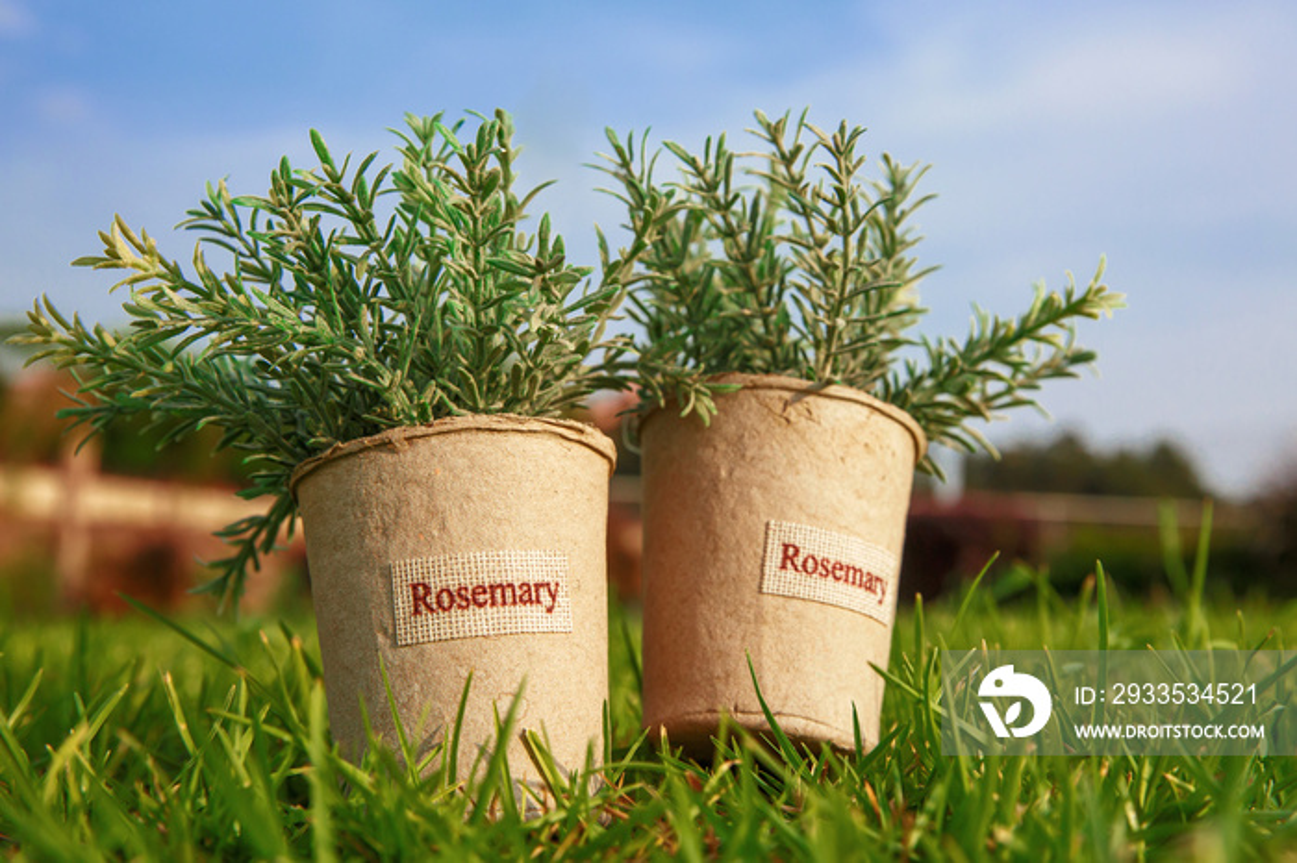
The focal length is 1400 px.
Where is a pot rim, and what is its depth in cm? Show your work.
Position in the image: (464, 425)
Endpoints: (293, 469), (601, 432)
Span in the image = sqrt((601 - 293)^2 + (469 - 432)^2) = 310 px
Real span: about 8.2 cm
Distance = focal length * real span / span in the image = 1400 * 8.2 / 310 = 37.0 cm
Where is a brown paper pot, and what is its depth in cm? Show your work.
Position in the image: (771, 560)
Endpoints: (745, 726), (805, 382)
Span in the image = sqrt((805 - 745)^2 + (726 - 382)^2) = 349 px
Real span: about 10.2 cm
Distance = focal length * real span / span in the image = 1400 * 10.2 / 349 = 40.9 cm
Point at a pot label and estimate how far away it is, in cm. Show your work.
Position in the image: (480, 595)
Endpoints: (393, 600), (566, 589)
Span in the image = sqrt((566 - 393)^2 + (600 - 589)^2) = 173 px
Real span: about 4.5 cm
Distance = focal length * real span / span in the image = 1400 * 4.5 / 173 = 36.4 cm
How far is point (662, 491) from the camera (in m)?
0.422
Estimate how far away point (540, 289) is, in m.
0.375
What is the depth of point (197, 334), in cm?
37.3
